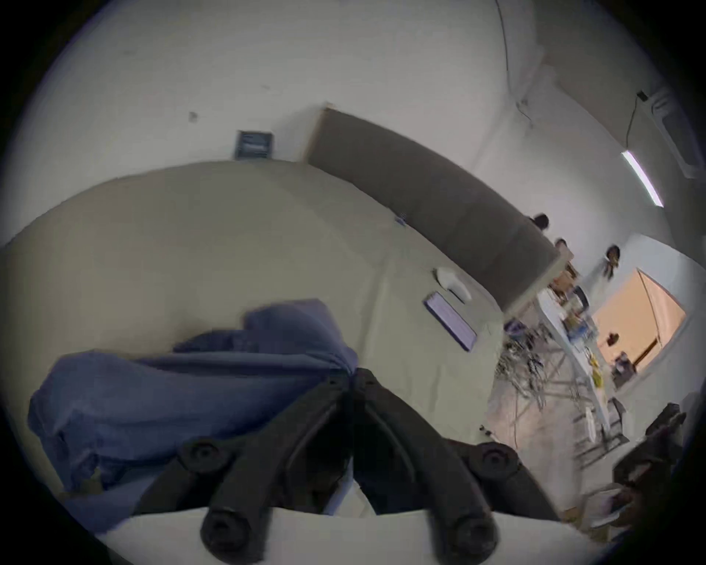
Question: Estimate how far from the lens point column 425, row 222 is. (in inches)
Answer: The depth of point column 425, row 222 is 25.9 in.

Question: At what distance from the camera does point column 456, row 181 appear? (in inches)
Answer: Along the camera's viewing axis, point column 456, row 181 is 22.2 in out.

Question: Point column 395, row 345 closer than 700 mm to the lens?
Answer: yes

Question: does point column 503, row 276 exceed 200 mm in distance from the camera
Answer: yes

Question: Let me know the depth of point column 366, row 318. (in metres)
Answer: The camera sees point column 366, row 318 at a depth of 0.350 m.

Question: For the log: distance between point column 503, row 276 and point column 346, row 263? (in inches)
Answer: Point column 503, row 276 and point column 346, row 263 sit about 20.3 in from each other.

